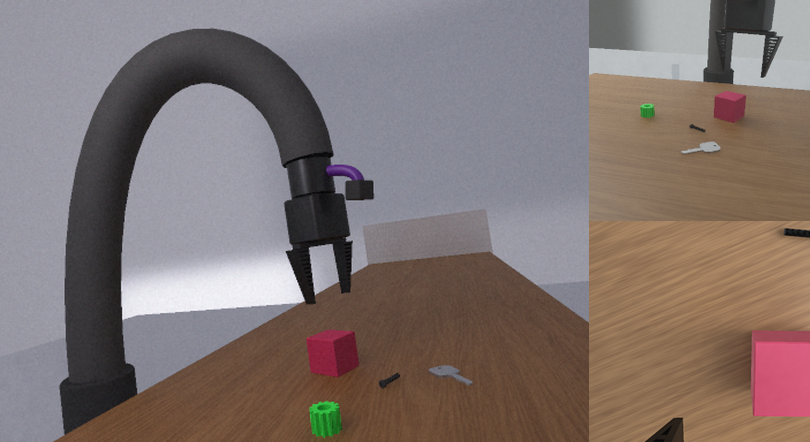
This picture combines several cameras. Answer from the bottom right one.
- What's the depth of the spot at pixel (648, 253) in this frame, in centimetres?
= 20
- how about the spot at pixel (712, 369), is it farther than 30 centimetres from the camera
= No
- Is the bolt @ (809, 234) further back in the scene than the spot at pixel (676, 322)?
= No
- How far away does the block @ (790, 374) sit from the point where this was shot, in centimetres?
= 15
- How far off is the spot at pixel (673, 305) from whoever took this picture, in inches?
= 8
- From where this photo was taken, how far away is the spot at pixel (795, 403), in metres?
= 0.15
